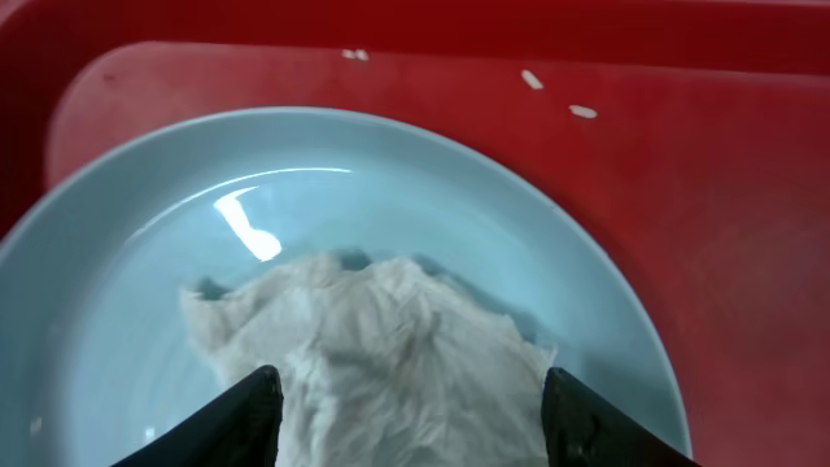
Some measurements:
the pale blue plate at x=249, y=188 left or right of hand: Left.
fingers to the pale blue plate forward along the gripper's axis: 1.4 inches.
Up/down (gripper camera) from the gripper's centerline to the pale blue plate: Up.
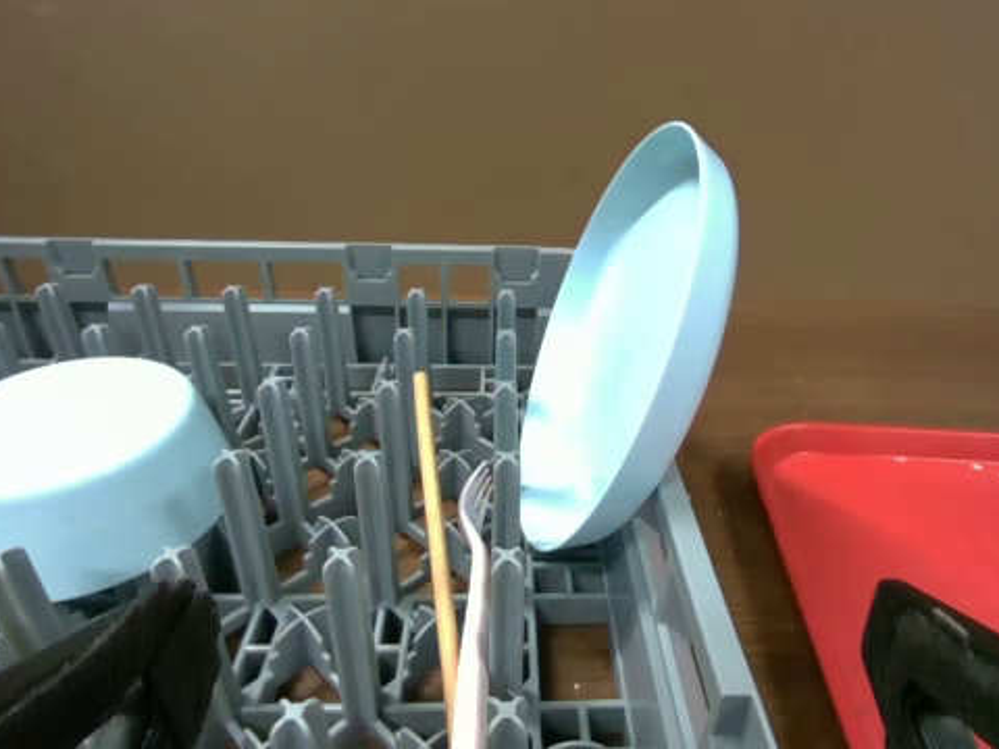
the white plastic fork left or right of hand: Left.
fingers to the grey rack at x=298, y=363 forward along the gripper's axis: 9.3 inches.
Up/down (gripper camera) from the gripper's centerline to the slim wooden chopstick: Down.
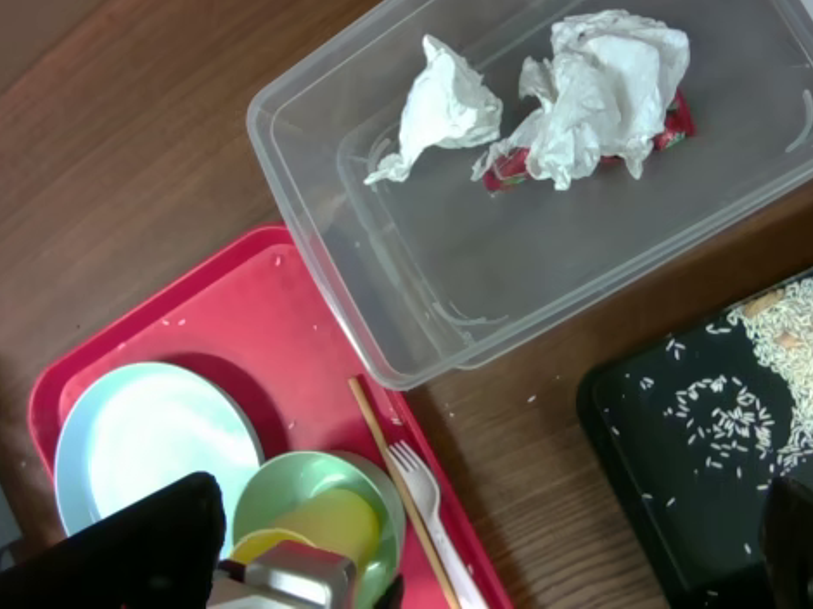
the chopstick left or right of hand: Left.
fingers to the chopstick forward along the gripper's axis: 10.4 inches.
